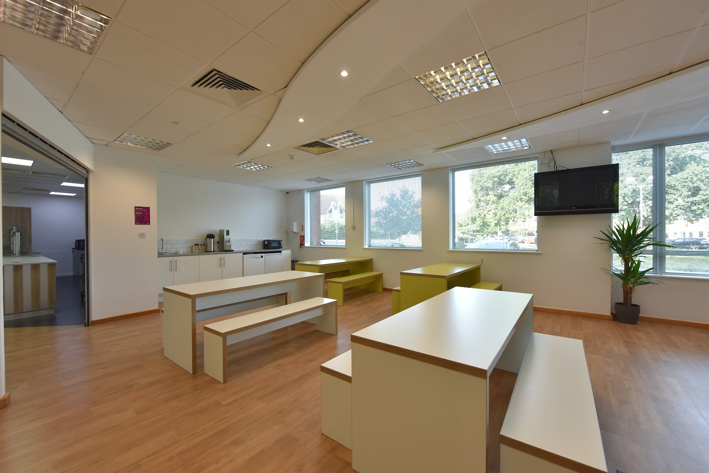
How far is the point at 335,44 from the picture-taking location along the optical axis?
6.66 feet

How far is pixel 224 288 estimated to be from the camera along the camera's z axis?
3.02 m

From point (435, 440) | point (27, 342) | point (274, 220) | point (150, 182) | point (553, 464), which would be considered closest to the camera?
point (553, 464)

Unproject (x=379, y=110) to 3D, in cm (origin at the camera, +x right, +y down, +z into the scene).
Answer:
(29, -143, 320)

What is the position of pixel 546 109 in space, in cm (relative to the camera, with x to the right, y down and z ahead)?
(219, -145, 321)

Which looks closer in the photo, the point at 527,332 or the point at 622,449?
the point at 622,449

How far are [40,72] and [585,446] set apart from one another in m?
4.51

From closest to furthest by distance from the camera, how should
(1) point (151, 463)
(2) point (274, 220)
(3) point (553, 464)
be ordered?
(3) point (553, 464) → (1) point (151, 463) → (2) point (274, 220)

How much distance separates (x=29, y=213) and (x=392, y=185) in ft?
26.9

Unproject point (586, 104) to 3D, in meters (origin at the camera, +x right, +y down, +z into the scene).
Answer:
(2.50, -1.42, 3.04)

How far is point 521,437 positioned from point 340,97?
2.86m

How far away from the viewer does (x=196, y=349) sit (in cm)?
282

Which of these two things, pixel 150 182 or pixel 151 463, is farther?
pixel 150 182

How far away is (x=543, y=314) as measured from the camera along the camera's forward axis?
4836mm

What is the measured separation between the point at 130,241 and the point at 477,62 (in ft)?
18.4

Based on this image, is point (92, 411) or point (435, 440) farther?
point (92, 411)

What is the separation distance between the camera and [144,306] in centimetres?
491

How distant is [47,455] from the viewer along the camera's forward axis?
1748 millimetres

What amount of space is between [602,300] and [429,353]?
4.91 meters

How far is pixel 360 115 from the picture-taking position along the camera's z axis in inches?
132

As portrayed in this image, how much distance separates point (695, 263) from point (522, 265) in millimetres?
2204

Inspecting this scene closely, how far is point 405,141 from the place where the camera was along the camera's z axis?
432 cm

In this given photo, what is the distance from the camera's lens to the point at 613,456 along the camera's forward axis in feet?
5.66
